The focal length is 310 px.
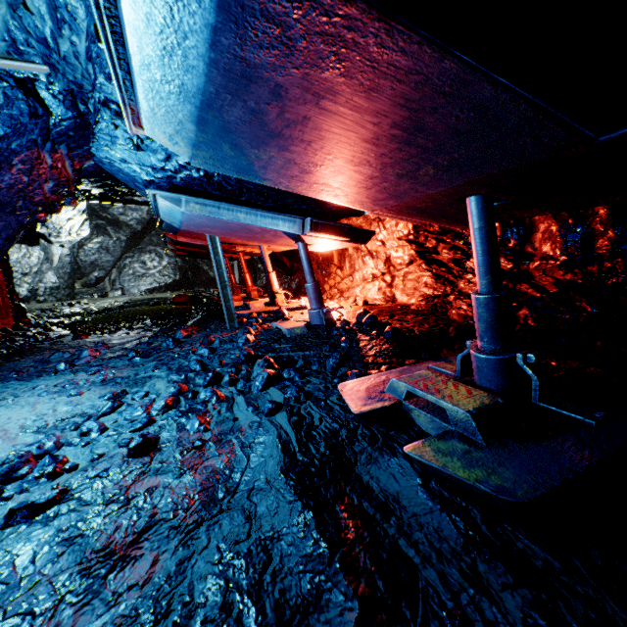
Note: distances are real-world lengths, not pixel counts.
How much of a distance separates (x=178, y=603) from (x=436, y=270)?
5.71 m

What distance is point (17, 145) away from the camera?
12.9 feet

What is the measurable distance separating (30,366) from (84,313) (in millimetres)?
9738

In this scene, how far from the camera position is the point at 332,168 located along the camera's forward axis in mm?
1965

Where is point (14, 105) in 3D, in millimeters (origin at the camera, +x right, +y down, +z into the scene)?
(-3543, -2464, 3711)

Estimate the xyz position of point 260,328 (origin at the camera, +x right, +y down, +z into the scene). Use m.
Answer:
(-0.95, 0.27, 5.56)

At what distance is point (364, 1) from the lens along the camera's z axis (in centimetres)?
83

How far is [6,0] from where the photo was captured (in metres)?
2.90

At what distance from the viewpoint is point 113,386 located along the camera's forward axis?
3.76m

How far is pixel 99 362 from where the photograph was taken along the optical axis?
4.73 meters

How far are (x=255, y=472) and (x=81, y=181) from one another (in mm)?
5865

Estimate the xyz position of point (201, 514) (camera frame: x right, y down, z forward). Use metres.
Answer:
(-0.61, 1.09, 1.70)

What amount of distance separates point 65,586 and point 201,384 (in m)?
2.28

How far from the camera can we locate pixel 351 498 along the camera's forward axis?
172cm

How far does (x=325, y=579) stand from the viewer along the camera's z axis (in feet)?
4.18

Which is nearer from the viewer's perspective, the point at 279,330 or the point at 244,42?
the point at 244,42

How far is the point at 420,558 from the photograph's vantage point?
1352 millimetres

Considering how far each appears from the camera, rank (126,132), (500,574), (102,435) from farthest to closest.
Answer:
(126,132) > (102,435) > (500,574)

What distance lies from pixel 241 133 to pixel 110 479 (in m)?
2.28

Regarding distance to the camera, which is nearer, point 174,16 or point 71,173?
point 174,16

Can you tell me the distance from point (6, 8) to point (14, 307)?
753cm

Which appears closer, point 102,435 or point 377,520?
point 377,520

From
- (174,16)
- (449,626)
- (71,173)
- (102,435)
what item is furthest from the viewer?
(71,173)
